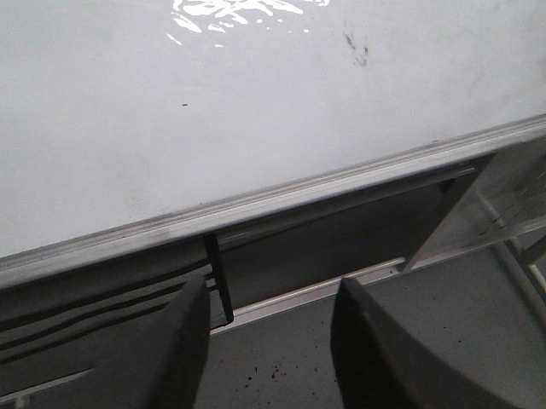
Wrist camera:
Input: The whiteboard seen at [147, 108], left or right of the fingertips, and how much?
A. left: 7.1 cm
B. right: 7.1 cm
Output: A
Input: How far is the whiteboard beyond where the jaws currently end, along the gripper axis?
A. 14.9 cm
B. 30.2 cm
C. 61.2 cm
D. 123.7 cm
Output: A
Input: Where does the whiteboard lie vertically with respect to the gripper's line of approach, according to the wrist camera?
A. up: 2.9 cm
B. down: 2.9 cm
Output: A
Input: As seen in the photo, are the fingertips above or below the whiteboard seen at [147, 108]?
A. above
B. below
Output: B
